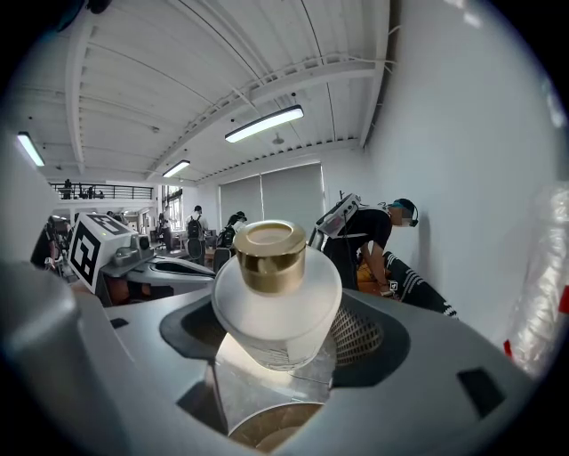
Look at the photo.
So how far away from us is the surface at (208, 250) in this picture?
around 353.9 cm
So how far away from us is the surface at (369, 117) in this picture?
around 152.4 cm
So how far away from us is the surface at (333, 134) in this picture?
around 242.9 cm
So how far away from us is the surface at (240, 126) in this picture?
around 195.7 cm
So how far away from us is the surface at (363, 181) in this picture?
around 260.8 cm
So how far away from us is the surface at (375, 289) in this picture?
around 107.9 cm
